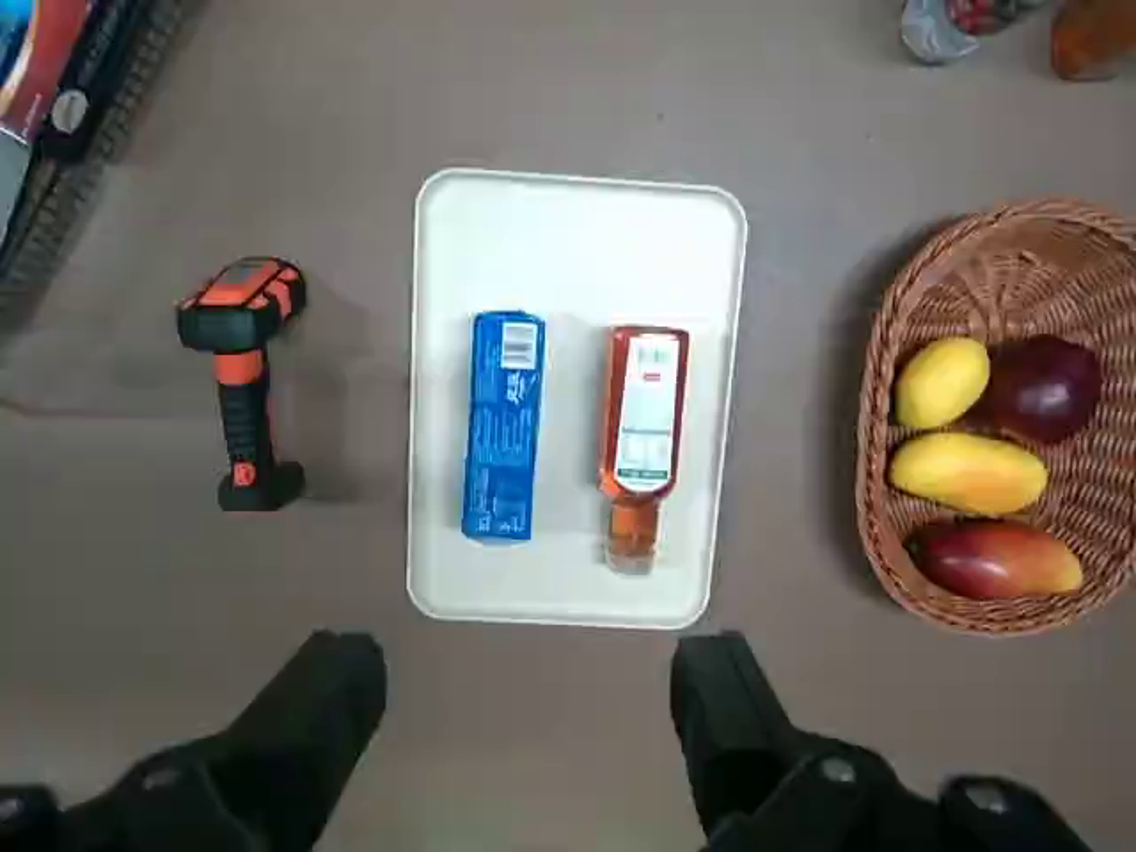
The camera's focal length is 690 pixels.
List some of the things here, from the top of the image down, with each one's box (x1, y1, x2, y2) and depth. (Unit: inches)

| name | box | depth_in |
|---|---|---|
| white tray | [406, 169, 747, 628] | 21.9 |
| brown wicker basket | [856, 201, 1136, 635] | 21.6 |
| orange black power tool | [178, 257, 307, 511] | 18.6 |
| blue box | [462, 311, 545, 541] | 20.2 |
| brown bottle | [600, 327, 689, 570] | 20.2 |
| yellow mango | [895, 337, 990, 430] | 20.8 |
| yellow mango | [889, 433, 1047, 515] | 21.4 |
| red mango | [909, 520, 1083, 600] | 21.9 |

